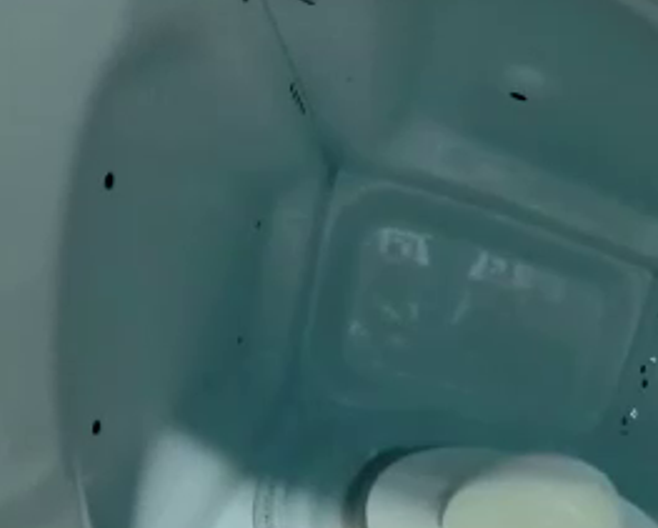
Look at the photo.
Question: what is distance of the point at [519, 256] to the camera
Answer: 28.9 cm

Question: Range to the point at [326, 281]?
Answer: 31.2 cm

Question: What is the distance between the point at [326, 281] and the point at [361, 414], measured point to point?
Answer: 10.8 cm

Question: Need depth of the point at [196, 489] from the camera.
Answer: 15.8 cm

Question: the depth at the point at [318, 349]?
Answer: 31.1 cm

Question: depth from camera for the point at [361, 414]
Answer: 29.3 cm

